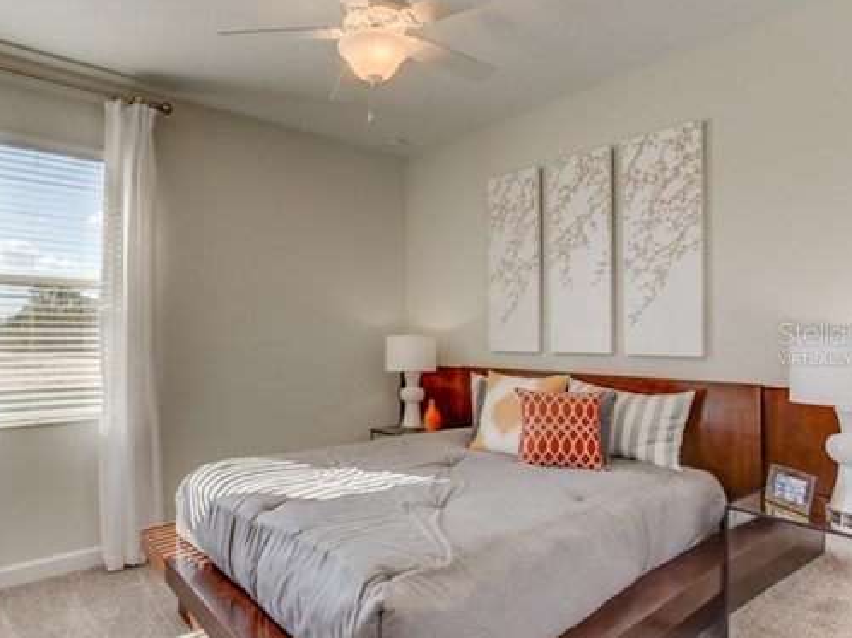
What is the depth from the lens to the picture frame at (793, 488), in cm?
214.3
